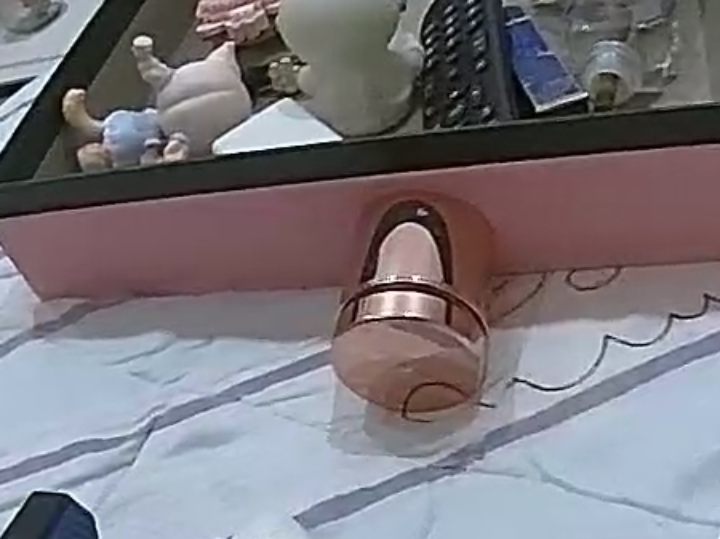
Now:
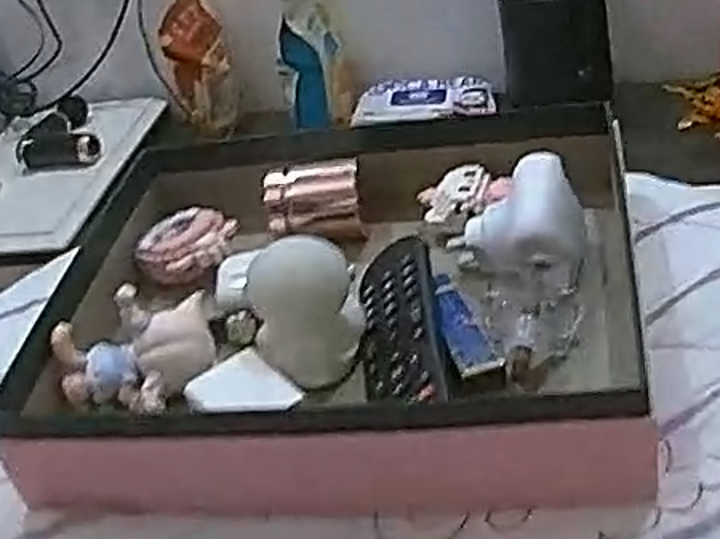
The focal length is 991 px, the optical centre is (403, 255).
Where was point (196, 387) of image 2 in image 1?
[225, 141]
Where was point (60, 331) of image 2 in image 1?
[72, 97]
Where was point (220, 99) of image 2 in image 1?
out of view
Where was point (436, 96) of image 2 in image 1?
out of view
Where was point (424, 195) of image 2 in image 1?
out of view
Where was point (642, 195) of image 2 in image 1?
out of view
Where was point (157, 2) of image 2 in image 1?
out of view
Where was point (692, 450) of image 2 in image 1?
out of view
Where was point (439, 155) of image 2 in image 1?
out of view
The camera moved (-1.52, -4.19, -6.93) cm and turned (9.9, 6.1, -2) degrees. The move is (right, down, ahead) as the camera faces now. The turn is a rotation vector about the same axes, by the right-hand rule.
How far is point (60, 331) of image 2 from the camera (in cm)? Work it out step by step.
Same point in image 1: (72, 97)
Lens distortion: too large to triangulate
Estimated depth ≈ 46.1 cm
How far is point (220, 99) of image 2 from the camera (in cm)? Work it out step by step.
Same point in image 1: out of view, so can't triangulate
Estimated depth ≈ 139.3 cm
